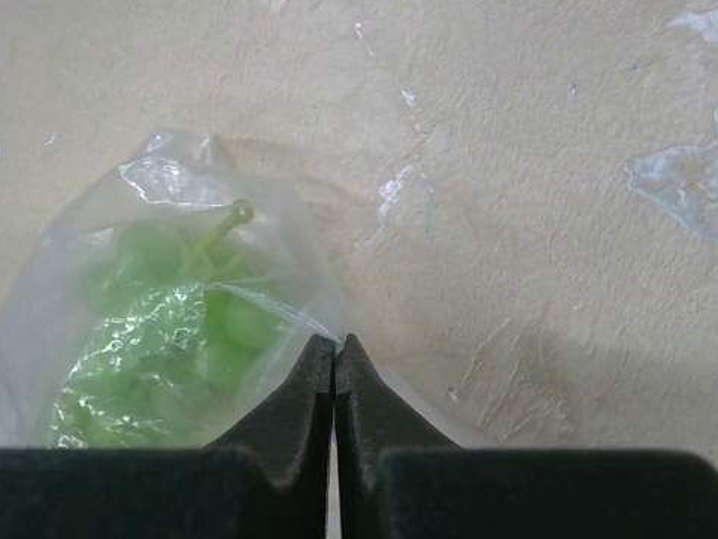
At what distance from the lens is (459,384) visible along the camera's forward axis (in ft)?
0.576

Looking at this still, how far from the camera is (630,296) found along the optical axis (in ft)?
0.509

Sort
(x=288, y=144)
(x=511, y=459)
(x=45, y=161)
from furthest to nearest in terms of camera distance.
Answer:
(x=45, y=161)
(x=288, y=144)
(x=511, y=459)

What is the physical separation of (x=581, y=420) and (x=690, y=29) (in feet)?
0.339

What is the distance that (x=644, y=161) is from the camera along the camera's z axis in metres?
0.152

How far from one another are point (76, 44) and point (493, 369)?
19.9 cm

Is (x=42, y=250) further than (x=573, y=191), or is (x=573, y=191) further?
(x=42, y=250)

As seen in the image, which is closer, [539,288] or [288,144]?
[539,288]

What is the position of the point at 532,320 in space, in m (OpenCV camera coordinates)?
(0.048, 0.014, 0.166)

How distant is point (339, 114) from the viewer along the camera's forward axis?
0.185 m

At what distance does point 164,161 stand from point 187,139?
17 millimetres

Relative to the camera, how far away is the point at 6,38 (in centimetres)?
24.3

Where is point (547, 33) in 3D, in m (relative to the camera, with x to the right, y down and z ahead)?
(0.050, -0.063, 0.159)

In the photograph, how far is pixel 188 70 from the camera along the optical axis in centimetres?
20.7

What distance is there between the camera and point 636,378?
6.14 inches

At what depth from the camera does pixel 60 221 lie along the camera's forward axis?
24.0 cm

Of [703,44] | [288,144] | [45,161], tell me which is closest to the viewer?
[703,44]

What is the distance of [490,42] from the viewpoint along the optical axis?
0.541 feet

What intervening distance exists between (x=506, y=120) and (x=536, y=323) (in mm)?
57

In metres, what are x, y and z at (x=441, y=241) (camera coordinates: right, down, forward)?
(0.024, -0.008, 0.175)

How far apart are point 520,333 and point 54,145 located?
197 mm

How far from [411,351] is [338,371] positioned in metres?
0.068

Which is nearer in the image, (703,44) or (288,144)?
(703,44)
